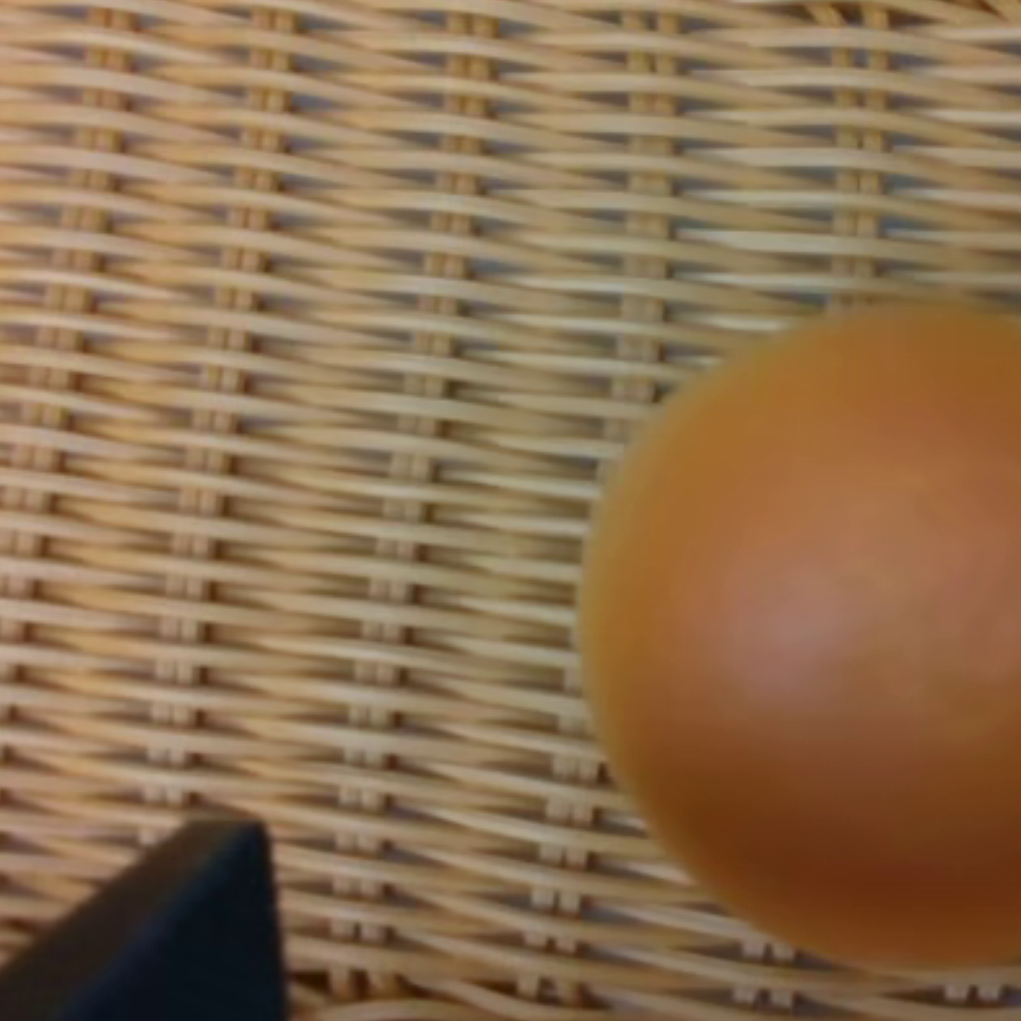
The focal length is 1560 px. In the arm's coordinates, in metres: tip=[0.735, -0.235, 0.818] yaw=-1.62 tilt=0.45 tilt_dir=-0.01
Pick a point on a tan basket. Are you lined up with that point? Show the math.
Tan basket: pixel (307, 253)
Spot straight below the gripper: (793, 785)
Error right in the picture: about -0.060 m
Error up in the picture: about 0.066 m
Picture right, in the arm's axes = (cos(yaw), sin(yaw)) = (cos(-1.62), sin(-1.62)) = (-0.049, -0.999)
Picture up, in the arm's axes = (-sin(yaw), cos(yaw)) = (0.999, -0.049)
Move = error right * picture right + error up * picture up = -0.060 * (-0.049, -0.999) + 0.066 * (0.999, -0.049) = (0.069, 0.057) m
Goal = tip + move = (0.735, -0.235) + (0.069, 0.057) = (0.804, -0.178) m
Length of the move = sqrt(0.069^2 + 0.057^2) = 0.089 m
Lined up (within 0.02 m)? 0.089 >= 0.02, so no
